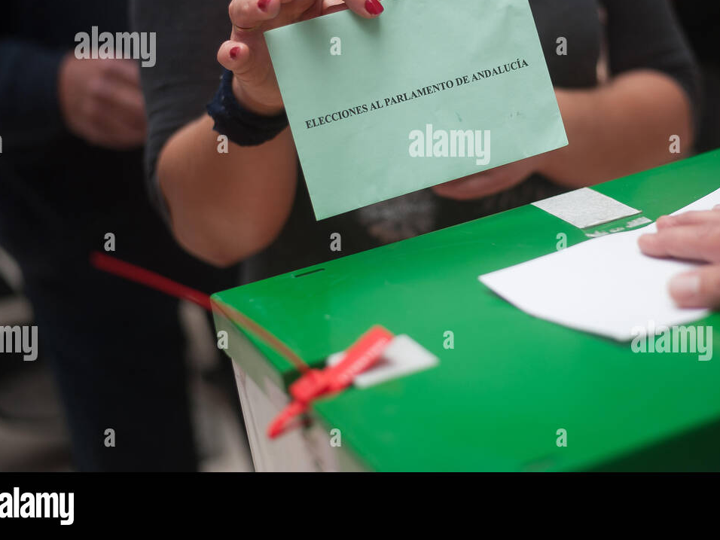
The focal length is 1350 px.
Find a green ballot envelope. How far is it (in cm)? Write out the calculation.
Position in the image: (416, 92)
Edge pixels: (292, 127), (541, 53)
Size in pixels = √((541 - 292)² + (127 - 53)²) = 260 px
Physical size ≈ 15.8 cm
Distance from the camera = focal length · physical size / size in pixels = 1350 · 15.8 / 260 = 82.0 cm
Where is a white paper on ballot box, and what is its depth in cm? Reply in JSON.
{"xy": [603, 282], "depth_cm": 77.0}
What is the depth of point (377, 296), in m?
0.792
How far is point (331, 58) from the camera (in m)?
0.806
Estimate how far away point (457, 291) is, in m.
0.787
